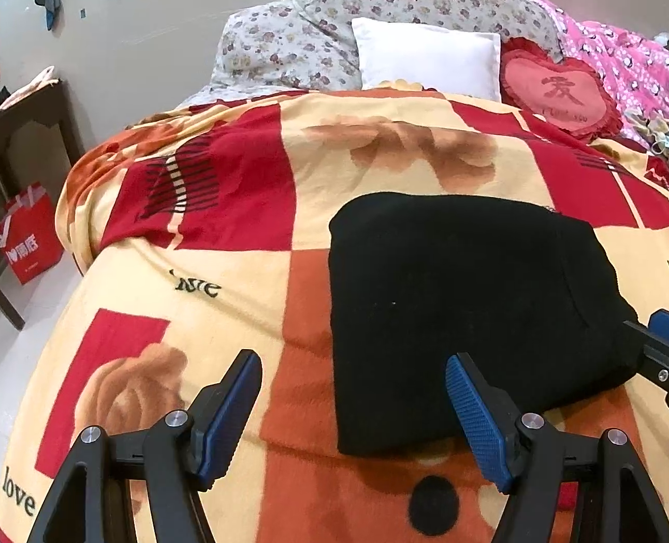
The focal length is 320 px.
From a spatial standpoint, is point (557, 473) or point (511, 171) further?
point (511, 171)

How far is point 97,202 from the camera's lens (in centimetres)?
36.7

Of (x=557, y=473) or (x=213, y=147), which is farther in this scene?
(x=213, y=147)

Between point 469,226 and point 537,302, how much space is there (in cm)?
6.3

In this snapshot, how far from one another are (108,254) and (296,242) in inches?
8.11

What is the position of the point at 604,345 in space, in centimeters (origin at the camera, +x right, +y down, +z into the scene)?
(15.6, 4.2, 13.3)

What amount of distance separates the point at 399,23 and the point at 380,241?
2.720 ft

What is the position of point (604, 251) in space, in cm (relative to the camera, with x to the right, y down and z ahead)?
(20.2, -1.7, 17.7)

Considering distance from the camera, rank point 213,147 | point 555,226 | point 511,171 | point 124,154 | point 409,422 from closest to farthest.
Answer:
point 409,422 < point 555,226 < point 511,171 < point 213,147 < point 124,154

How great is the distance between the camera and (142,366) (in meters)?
0.186

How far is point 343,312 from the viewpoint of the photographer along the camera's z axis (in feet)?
0.510

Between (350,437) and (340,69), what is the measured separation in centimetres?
83.8

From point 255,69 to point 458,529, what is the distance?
0.986 meters

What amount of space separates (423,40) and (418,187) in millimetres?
637

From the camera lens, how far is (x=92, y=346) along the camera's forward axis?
0.199m

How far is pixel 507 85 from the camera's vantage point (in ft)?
2.221

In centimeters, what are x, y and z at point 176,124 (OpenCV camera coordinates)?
(-30.8, -28.2, 51.6)

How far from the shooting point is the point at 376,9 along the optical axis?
65.5 cm

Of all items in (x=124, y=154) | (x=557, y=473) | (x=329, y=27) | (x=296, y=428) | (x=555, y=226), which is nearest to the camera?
(x=557, y=473)

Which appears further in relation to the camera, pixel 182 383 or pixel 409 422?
pixel 182 383

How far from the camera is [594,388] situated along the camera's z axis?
14.5 centimetres

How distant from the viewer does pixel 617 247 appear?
0.222 m

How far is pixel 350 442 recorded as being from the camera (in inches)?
5.01
